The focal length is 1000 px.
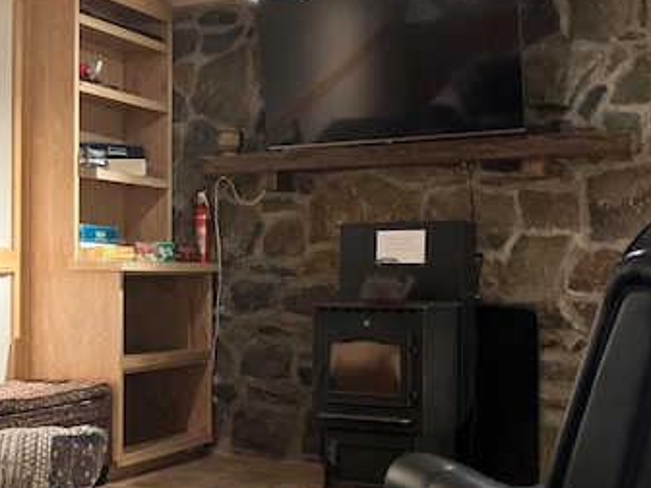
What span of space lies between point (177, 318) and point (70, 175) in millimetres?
987

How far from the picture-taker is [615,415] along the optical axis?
1404mm

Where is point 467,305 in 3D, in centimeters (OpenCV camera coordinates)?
(60, 26, 425)

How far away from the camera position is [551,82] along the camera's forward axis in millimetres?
4348

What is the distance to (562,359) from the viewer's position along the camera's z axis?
426cm

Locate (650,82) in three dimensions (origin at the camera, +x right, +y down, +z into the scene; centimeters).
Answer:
(133, -66, 419)

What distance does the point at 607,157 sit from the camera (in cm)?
422

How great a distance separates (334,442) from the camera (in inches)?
155

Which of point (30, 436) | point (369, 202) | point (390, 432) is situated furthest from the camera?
point (369, 202)

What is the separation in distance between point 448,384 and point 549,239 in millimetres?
800

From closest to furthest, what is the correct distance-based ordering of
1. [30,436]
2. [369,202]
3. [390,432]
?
[30,436], [390,432], [369,202]

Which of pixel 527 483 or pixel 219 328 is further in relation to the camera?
pixel 219 328

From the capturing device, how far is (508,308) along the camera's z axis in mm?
4352

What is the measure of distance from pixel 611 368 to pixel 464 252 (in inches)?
113

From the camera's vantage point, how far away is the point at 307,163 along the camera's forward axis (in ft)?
15.3

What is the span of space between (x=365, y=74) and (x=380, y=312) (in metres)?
1.18

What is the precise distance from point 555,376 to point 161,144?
2.26 meters

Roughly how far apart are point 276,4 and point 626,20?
5.04 ft

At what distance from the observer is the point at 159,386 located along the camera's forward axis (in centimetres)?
505

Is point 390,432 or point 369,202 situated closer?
point 390,432

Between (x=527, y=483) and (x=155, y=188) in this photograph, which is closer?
(x=527, y=483)

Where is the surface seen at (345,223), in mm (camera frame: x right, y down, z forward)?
(92, -91, 4579)

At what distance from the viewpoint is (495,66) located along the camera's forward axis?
4.21 metres
